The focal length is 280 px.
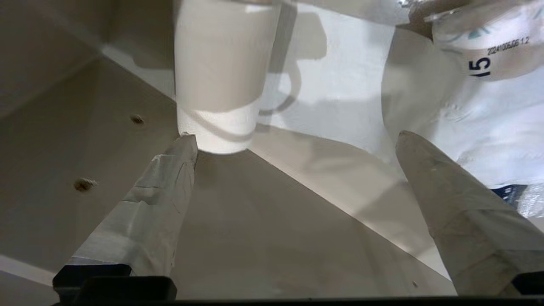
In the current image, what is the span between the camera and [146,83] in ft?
0.731

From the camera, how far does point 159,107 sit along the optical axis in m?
0.217

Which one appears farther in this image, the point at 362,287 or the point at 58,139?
the point at 362,287

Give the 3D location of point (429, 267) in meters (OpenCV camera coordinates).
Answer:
(0.205, 0.147, 0.348)

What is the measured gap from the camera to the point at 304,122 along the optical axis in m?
0.236

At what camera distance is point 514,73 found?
0.499 feet

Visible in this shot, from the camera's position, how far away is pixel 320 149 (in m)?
0.253

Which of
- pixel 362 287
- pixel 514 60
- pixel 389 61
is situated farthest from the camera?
pixel 362 287

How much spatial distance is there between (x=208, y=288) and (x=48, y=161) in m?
0.111

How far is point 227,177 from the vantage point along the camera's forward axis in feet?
0.725

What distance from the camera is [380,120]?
0.229 metres

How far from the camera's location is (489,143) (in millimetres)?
178

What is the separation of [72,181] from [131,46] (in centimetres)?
11.5

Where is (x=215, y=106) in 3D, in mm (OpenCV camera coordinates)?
(-34, -29, 169)

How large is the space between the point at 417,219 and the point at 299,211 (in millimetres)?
147

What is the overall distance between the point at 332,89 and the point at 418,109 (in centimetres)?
6.8

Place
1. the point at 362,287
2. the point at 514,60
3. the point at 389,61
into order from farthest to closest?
the point at 362,287, the point at 389,61, the point at 514,60

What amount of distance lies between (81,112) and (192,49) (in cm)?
8.7

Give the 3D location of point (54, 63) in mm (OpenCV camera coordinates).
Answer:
(-141, -59, 178)

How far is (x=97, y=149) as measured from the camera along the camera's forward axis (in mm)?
165

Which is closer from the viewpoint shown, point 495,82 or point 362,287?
point 495,82

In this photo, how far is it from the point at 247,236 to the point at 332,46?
0.149 metres
